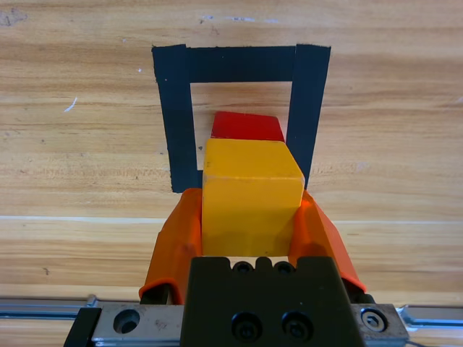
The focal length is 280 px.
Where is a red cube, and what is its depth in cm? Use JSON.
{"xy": [247, 126], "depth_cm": 17.1}
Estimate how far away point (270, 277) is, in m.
0.08
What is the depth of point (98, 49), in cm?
16.4
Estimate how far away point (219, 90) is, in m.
0.17
